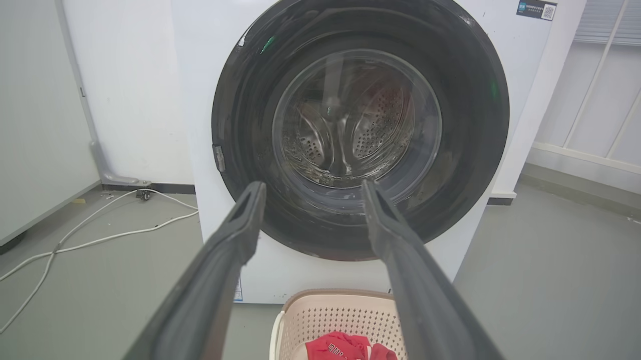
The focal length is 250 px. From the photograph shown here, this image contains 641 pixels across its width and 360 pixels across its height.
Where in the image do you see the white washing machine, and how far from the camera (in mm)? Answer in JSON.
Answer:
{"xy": [200, 100], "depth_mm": 420}

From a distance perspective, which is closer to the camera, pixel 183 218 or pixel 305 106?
pixel 305 106

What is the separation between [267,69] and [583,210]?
1.734m

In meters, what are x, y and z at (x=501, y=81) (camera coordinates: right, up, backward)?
(0.277, 0.140, -0.362)

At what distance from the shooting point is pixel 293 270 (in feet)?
1.940

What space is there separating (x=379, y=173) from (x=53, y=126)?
3.778 feet

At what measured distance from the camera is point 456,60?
0.360 m

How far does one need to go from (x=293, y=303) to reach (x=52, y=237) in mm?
976

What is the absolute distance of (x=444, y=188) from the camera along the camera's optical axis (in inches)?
18.00

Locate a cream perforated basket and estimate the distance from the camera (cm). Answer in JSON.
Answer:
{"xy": [300, 320], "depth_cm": 55.0}

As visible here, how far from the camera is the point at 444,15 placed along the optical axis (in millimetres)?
325

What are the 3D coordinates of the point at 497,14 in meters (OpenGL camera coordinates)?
(0.285, 0.253, -0.374)

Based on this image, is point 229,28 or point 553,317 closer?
point 229,28

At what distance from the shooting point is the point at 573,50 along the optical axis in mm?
1191

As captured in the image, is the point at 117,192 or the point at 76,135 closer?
the point at 76,135

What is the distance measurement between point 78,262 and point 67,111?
57.7cm

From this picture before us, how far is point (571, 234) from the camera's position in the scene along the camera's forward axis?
1.038m

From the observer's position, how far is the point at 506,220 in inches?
44.01

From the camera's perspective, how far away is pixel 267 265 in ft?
1.911
